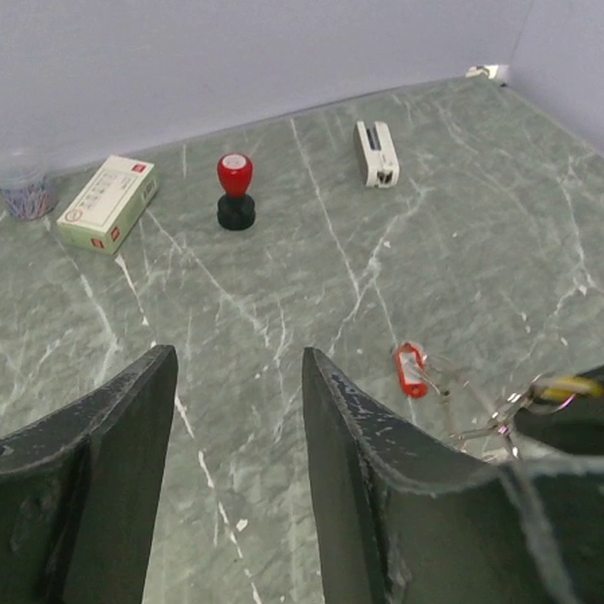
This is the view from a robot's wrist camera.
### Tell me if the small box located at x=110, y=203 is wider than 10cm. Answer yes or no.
no

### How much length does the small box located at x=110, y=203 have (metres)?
Looks like 0.114m.

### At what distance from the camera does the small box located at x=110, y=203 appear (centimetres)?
It's 53.1cm away.

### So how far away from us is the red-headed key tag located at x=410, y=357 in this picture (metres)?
0.454m, roughly.

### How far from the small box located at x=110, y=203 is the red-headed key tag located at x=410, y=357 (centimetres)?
That's roughly 32.6cm.

